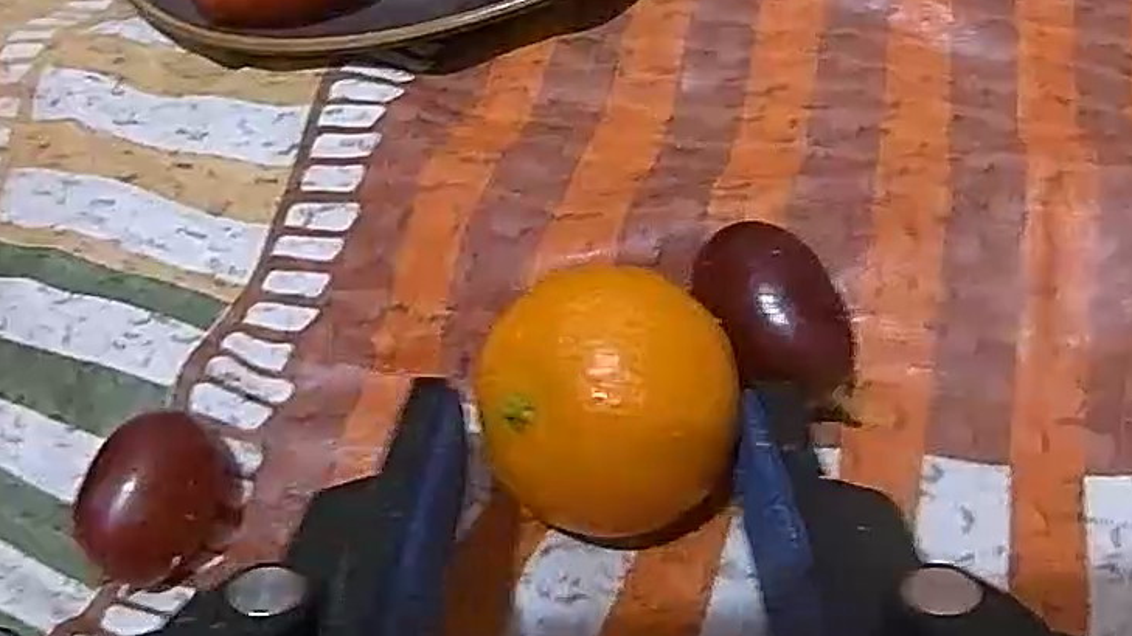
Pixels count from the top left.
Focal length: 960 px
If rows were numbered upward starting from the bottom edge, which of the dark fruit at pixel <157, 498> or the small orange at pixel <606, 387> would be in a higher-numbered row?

The small orange

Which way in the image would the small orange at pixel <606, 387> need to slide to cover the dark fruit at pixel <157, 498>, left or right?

Left

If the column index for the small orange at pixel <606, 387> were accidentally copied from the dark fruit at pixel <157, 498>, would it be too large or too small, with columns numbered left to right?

Too small

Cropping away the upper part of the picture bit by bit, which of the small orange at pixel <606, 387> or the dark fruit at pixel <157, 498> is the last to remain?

The dark fruit

